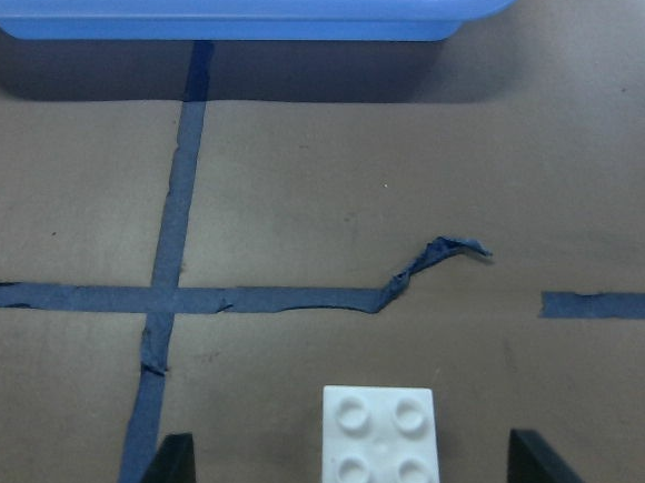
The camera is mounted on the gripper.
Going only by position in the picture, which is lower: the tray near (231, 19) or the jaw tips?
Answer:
The jaw tips.
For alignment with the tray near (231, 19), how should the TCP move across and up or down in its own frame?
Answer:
Left: 1.7 inches and up: 5.9 inches.
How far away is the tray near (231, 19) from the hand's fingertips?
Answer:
About 6.6 inches.
